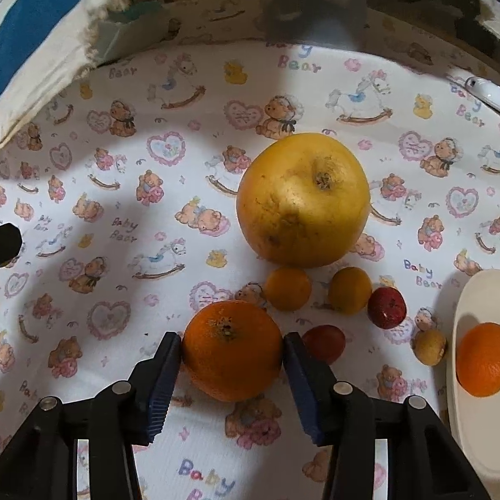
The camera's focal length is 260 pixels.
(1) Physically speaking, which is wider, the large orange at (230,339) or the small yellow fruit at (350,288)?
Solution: The large orange
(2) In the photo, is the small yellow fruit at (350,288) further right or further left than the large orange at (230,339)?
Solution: Right
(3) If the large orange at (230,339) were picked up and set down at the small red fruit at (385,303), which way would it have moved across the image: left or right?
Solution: Right
